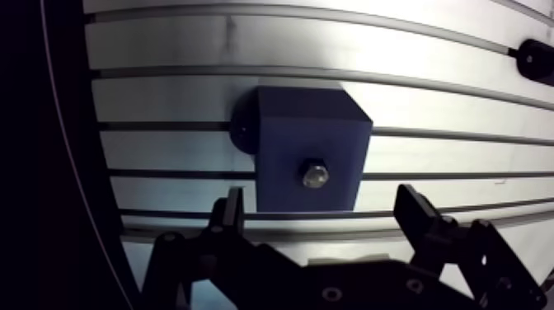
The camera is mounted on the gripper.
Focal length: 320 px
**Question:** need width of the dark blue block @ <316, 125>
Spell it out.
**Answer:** Seven centimetres

